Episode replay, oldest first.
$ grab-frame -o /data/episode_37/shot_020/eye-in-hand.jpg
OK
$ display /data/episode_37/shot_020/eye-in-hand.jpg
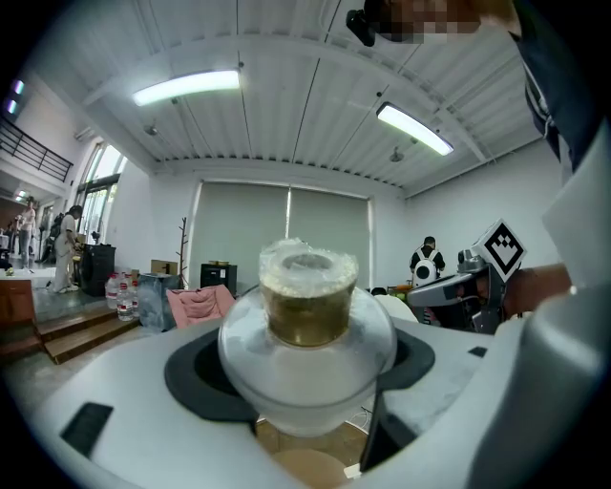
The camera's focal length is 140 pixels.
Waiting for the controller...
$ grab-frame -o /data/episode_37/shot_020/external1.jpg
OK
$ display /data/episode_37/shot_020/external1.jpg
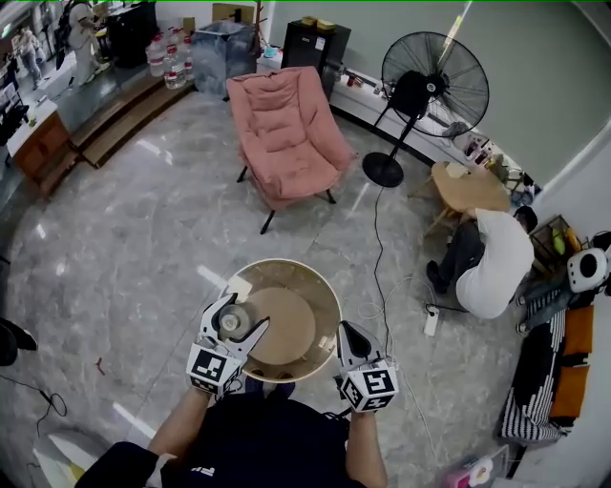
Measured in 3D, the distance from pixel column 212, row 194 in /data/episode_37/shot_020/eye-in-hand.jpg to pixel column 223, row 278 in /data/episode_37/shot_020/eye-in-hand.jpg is 1.77 m.
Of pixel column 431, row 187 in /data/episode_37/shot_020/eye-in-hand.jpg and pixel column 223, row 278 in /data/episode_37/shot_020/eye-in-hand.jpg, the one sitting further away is pixel column 431, row 187 in /data/episode_37/shot_020/eye-in-hand.jpg.
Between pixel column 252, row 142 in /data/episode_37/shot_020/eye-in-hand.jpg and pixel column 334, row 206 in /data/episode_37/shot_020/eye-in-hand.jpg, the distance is 1.92 m.
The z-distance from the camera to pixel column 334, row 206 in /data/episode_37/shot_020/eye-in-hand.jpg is 2.91 m.
